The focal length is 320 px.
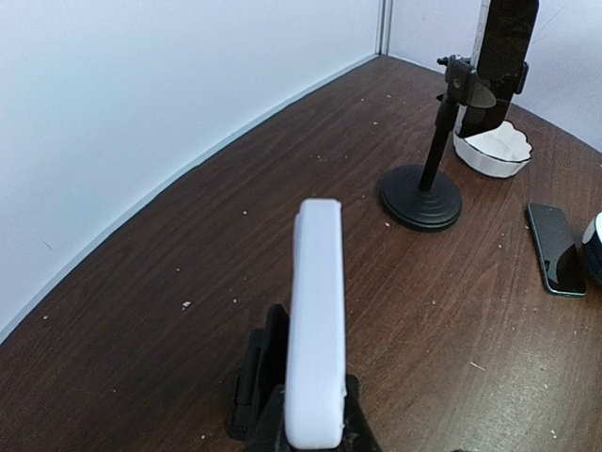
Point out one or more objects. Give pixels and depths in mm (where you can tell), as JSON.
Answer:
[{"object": "stand", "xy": [256, 386]}, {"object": "phone", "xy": [315, 340], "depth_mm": 65}]

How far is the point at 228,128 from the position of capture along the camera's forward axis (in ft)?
1.689

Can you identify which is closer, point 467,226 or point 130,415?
point 130,415

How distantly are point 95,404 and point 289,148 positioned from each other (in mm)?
433

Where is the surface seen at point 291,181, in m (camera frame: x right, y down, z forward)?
(-0.025, -0.074, 0.432)

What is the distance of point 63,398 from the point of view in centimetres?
24.7

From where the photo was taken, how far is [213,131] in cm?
49.4

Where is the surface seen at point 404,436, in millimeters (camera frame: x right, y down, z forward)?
(85, 179, 235)

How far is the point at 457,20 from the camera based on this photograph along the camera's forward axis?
58.6 cm

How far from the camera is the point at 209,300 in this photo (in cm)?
32.5

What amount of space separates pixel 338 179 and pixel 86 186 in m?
0.351

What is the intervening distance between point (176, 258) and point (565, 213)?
56.7 centimetres

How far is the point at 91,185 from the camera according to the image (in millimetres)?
361

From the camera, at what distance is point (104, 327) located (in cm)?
30.3

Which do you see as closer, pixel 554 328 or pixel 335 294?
pixel 335 294

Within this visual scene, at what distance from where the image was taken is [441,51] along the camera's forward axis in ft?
2.192

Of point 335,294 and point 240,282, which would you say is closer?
point 335,294

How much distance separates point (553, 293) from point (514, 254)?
0.072m
